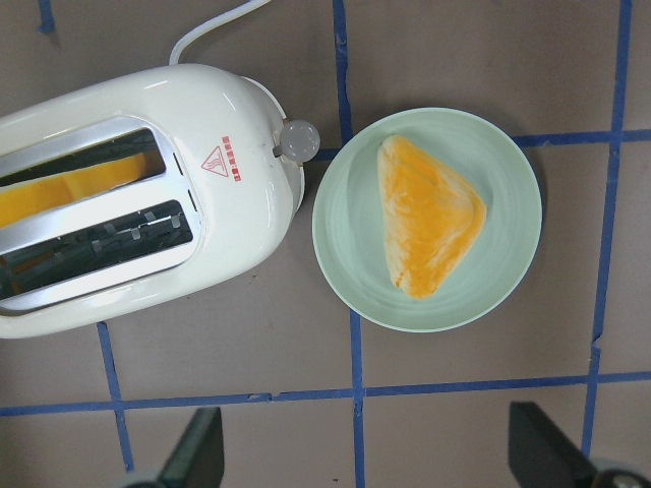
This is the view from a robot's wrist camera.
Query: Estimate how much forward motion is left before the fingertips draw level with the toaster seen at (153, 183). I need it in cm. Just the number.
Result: 11.5
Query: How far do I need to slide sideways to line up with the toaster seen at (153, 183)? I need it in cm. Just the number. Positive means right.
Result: -11.0
